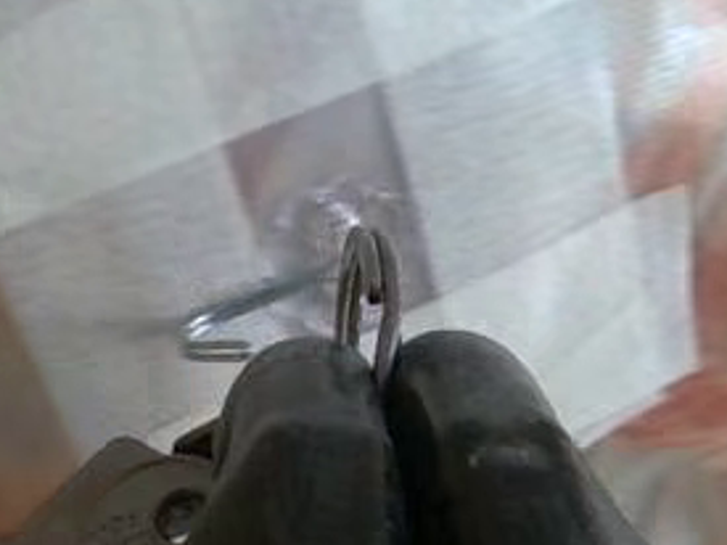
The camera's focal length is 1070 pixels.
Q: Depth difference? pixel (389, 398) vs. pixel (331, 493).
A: Approximately 0.9 inches
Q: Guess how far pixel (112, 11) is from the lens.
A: Approximately 5.8 inches
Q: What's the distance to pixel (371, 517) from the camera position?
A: Approximately 2.6 inches
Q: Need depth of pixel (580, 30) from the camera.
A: Approximately 6.8 inches
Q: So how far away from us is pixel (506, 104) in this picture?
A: Approximately 6.8 inches
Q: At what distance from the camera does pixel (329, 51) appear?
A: Approximately 6.3 inches
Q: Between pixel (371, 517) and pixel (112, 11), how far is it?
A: Approximately 4.0 inches
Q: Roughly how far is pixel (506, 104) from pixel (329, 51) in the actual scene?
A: Approximately 1.2 inches
